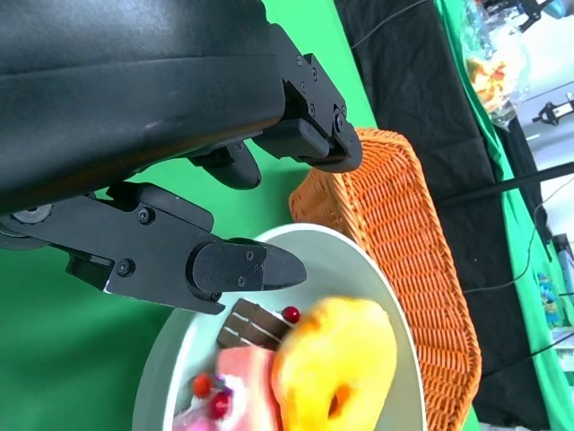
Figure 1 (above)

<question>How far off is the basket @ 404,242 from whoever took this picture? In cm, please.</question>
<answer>~43.2 cm.</answer>
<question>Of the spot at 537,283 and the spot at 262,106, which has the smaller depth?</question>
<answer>The spot at 262,106.</answer>
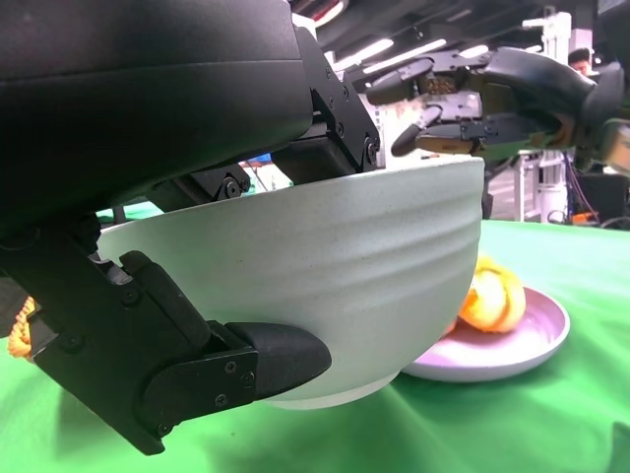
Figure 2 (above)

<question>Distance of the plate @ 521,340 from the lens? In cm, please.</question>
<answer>~35.2 cm.</answer>
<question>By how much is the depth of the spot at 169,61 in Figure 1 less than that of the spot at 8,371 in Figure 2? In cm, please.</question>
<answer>33.0 cm.</answer>
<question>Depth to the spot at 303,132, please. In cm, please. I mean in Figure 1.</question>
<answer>~14.4 cm.</answer>
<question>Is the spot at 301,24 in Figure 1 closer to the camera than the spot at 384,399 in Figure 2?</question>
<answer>No.</answer>
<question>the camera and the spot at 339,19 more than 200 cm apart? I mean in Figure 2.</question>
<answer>Yes.</answer>
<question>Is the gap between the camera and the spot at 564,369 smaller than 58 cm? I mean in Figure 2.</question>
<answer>Yes.</answer>
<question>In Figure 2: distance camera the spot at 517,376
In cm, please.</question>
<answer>~30.5 cm.</answer>
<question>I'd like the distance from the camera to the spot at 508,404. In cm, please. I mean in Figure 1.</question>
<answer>~89.3 cm.</answer>
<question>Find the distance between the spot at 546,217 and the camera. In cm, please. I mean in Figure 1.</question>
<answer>~112.2 cm.</answer>
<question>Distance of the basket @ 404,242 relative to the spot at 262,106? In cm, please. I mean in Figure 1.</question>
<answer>~36.9 cm.</answer>
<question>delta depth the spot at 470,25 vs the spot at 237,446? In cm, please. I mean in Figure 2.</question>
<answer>~487.3 cm.</answer>
